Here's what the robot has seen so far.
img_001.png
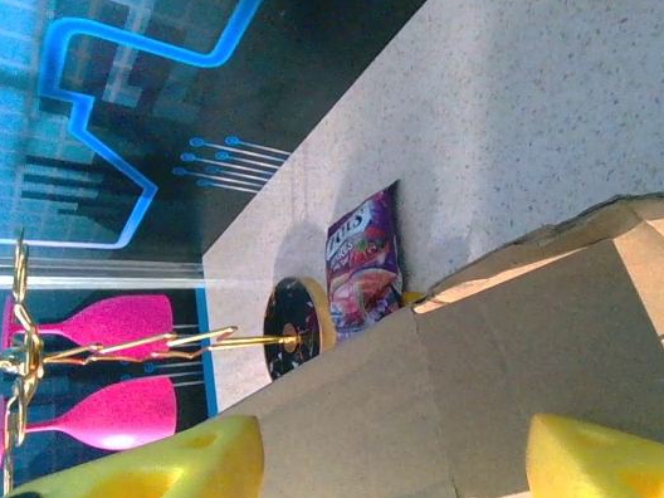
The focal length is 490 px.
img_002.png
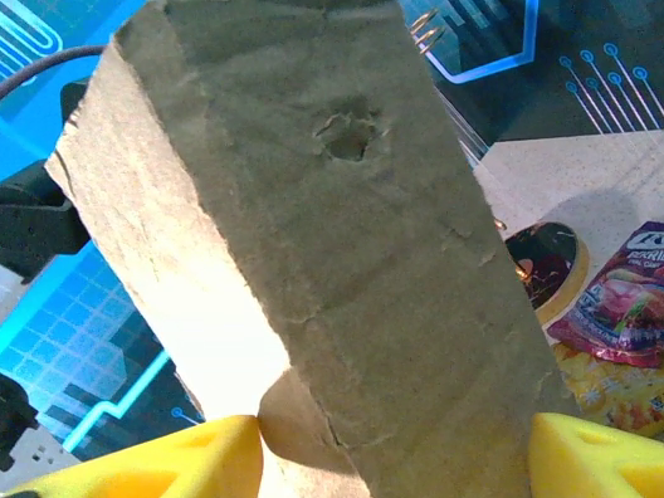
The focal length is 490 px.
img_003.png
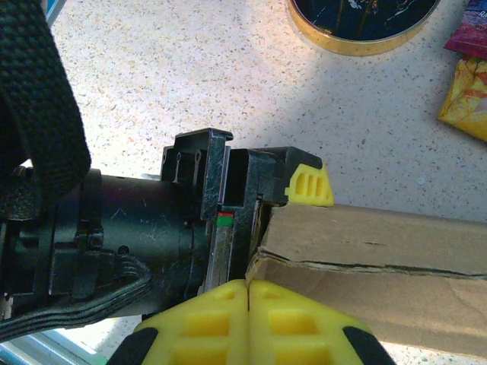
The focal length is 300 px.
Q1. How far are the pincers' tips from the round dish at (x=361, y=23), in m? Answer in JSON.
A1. {"answer_m": 0.299}

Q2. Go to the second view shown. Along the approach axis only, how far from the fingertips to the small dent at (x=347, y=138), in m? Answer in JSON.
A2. {"answer_m": 0.016}

